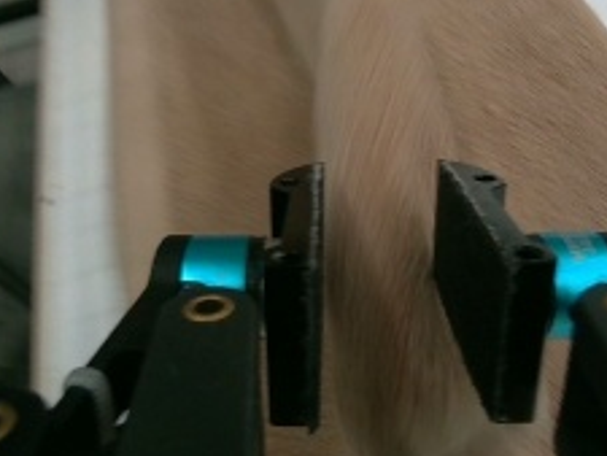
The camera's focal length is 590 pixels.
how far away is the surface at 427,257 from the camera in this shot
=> 0.144 m
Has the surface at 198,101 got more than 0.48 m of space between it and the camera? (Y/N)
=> N
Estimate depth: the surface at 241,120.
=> 0.250 m
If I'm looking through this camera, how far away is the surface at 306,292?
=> 0.080 m
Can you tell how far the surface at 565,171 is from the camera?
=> 0.196 m
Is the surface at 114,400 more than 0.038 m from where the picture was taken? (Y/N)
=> Y
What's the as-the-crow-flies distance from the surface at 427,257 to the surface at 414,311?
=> 0.018 m
